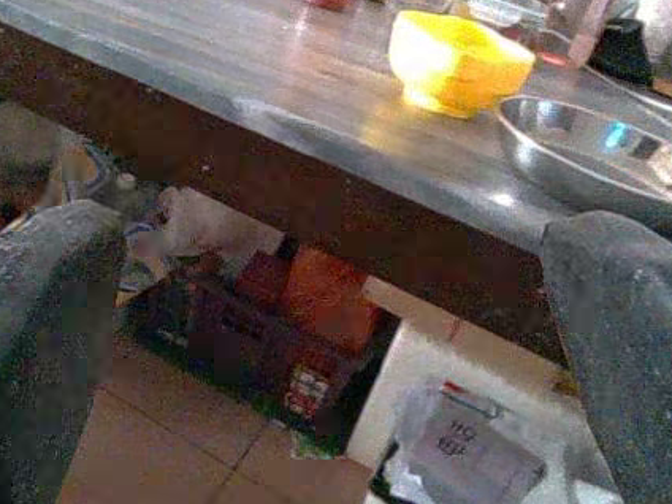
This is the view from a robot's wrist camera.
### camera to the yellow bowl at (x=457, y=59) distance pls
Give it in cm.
42.3 centimeters

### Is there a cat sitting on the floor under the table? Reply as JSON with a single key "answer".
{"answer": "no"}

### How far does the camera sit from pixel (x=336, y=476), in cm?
107.0 centimeters

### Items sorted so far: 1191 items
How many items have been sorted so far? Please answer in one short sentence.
So far, 1191 items have been sorted.

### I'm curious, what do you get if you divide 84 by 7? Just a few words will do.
It makes 12.

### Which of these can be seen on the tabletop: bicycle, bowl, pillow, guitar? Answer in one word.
Bowl

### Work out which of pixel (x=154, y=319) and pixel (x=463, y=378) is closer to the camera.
Pixel (x=463, y=378)

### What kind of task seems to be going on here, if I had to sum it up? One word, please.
Tidying

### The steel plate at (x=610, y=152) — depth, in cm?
45.4 centimeters

